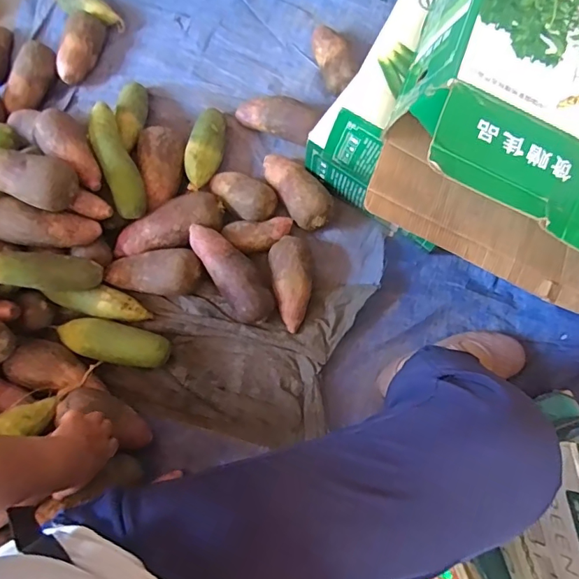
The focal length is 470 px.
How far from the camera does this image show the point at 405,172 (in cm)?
57.2

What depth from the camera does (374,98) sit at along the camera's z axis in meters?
0.623

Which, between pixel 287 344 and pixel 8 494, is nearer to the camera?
pixel 8 494

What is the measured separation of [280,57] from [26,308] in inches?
26.96

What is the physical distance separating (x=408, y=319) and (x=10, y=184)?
0.661 m

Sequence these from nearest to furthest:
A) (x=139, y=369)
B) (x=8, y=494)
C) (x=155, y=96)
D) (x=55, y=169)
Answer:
1. (x=8, y=494)
2. (x=55, y=169)
3. (x=139, y=369)
4. (x=155, y=96)

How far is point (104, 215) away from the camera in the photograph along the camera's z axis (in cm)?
77.9

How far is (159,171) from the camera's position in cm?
81.8

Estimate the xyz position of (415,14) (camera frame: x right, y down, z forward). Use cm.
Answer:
(17.1, -37.2, 62.9)

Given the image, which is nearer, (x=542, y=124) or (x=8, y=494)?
(x=8, y=494)

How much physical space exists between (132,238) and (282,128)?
0.334m

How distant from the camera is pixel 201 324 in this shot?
31.85 inches

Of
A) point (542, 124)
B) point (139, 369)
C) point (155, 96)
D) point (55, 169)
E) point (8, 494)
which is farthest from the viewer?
point (155, 96)

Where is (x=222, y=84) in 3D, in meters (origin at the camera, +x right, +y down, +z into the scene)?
(-0.138, -0.425, 0.964)

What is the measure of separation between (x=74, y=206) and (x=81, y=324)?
19.4cm

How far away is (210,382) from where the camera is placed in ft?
2.520

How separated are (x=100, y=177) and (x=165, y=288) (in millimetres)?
219

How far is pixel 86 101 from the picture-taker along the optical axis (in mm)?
958

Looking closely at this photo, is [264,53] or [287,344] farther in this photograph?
[264,53]

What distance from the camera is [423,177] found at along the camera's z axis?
57.9 centimetres

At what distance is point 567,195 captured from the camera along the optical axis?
0.463 m

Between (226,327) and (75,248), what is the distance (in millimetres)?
287

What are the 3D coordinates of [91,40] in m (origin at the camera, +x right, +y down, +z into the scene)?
(-0.404, -0.509, 0.952)
